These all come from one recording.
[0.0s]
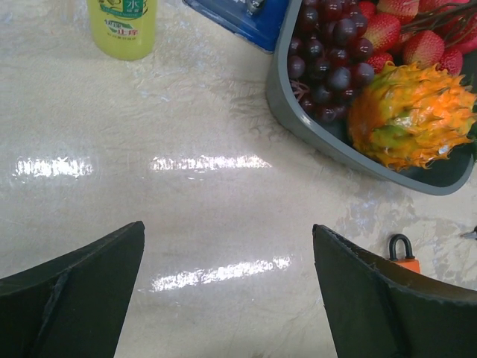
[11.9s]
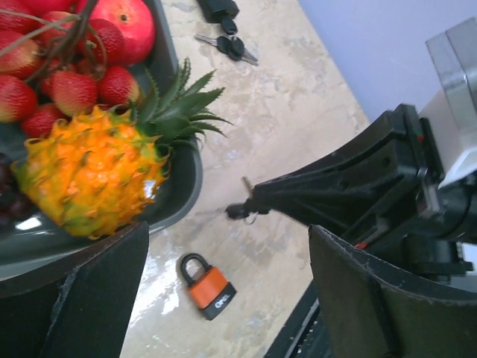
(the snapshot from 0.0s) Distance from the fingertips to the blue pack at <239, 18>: 230 millimeters.
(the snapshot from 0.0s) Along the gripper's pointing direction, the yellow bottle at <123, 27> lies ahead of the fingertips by 134 millimeters.
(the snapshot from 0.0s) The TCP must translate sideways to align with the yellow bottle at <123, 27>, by 75 millimeters to the left.
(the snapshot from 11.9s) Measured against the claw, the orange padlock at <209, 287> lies left.
